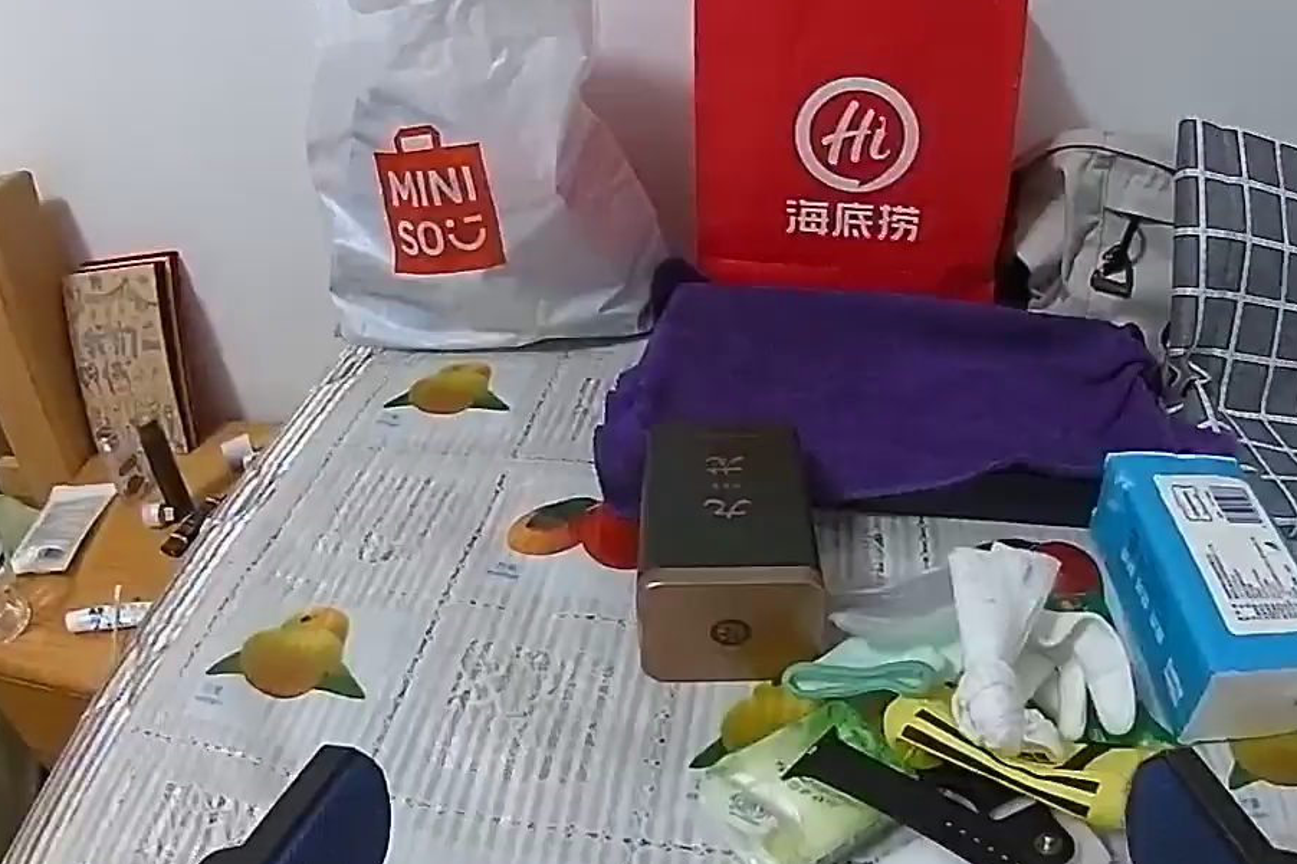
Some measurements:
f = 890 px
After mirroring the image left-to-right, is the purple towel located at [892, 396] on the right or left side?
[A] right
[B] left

B

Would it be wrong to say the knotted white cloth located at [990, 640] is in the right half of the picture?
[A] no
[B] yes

A

